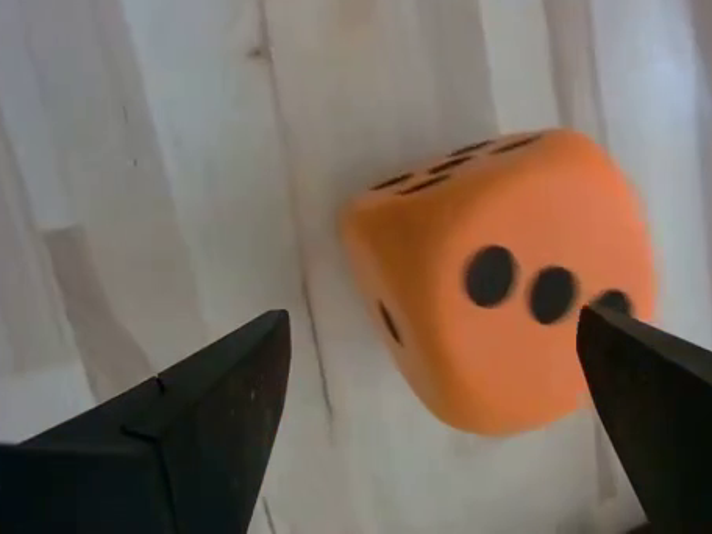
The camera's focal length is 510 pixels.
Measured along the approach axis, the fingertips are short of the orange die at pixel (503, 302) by 3 cm.
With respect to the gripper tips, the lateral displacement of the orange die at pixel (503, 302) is 2 cm to the right.
